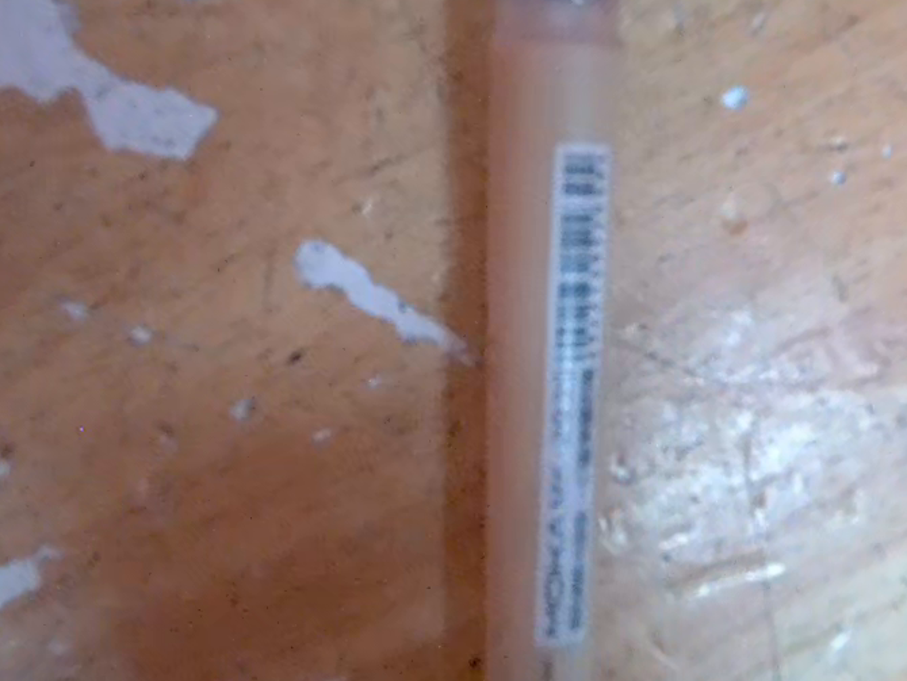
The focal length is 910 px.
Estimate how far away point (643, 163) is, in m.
0.089
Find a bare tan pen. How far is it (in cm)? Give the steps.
Location: (534, 590)
Edges: (489, 213), (608, 218)
Size in pixels = √((608 - 489)² + (218 - 213)²) = 119 px
Actual size ≈ 1.0 cm
Distance from the camera = focal length × actual size / size in pixels = 910 × 1.0 / 119 = 7.6 cm
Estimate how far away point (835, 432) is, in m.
0.097
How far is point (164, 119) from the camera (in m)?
0.082
